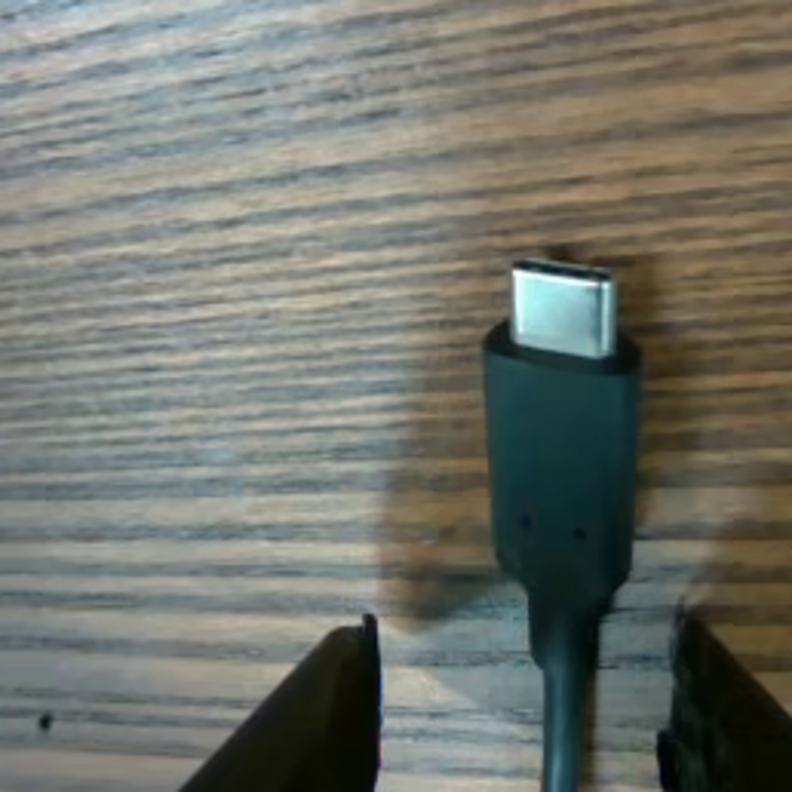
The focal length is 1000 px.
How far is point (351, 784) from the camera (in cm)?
8.2
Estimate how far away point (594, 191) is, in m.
0.074
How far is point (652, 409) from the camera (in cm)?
8.2
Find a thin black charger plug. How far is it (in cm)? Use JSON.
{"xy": [560, 360], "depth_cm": 7.7}
